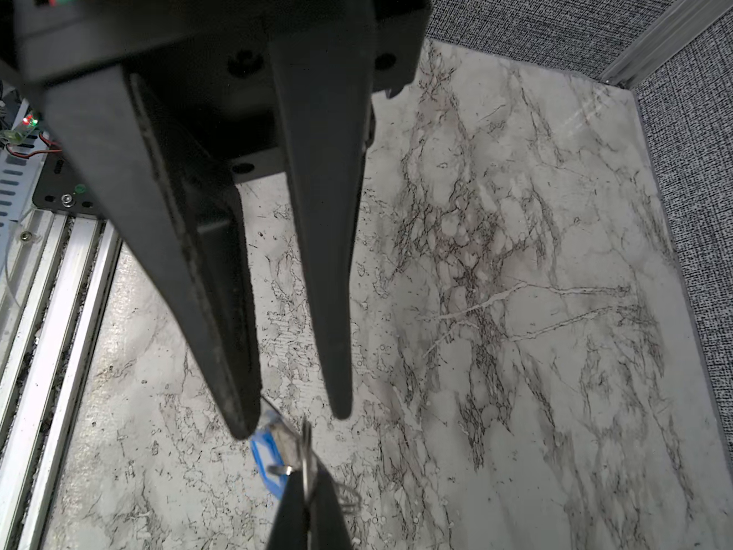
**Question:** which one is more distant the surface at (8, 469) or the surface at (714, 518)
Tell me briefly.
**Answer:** Farther: the surface at (714, 518)

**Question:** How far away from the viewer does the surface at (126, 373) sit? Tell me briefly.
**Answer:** Looks like 0.313 m.

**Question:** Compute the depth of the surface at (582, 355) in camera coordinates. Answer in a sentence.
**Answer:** I'd say 0.481 m.

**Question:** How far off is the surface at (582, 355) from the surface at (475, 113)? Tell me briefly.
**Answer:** Somewhere around 0.331 m.

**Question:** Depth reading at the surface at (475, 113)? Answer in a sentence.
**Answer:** The depth is 0.562 m.

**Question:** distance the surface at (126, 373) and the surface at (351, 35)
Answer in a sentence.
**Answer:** My estimate is 0.353 m.

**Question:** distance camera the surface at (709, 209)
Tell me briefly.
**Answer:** Somewhere near 0.593 m.

